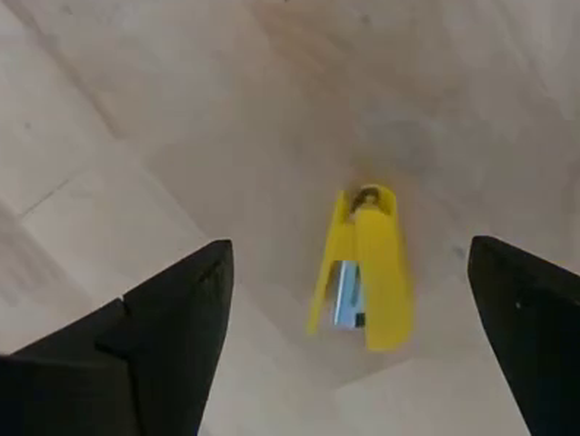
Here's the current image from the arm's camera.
I need the distance from the fingertips to the small yellow stapler at (x=364, y=268). Answer in inches. Leave out the unit.
0.2
